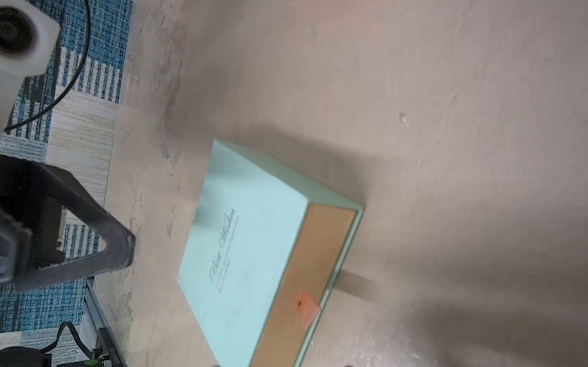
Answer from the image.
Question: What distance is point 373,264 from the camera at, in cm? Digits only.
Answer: 12.9

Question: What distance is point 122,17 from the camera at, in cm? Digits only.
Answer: 66.2

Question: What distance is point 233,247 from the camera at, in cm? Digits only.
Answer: 14.9

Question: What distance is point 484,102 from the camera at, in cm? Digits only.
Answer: 10.9

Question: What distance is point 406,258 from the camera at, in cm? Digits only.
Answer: 11.9

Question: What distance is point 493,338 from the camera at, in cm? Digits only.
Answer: 9.4

